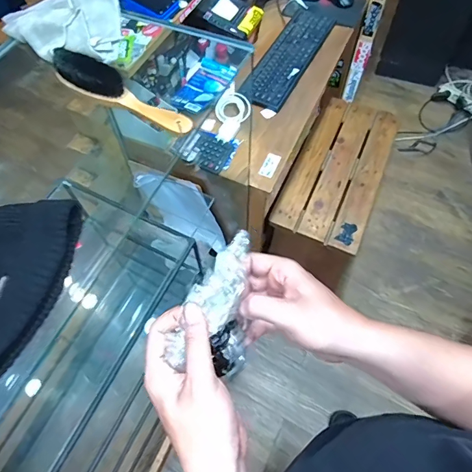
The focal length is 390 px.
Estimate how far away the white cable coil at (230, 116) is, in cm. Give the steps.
Edge pixels: (245, 97), (217, 139)
Real size parallel to the image plane ≈ 13.9 cm
Apparent size = √((245 − 217)² + (139 − 97)²) = 50 px
Distance = focal length × real size / apparent size = 390 × 13.9 / 50 = 108.4 cm
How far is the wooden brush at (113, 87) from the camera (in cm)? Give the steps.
Edge pixels: (52, 60), (193, 122)
Real size parallel to the image plane ≈ 21.4 cm
Apparent size = √((193 − 52)² + (122 − 60)²) = 154 px
Distance = focal length × real size / apparent size = 390 × 21.4 / 154 = 54.2 cm
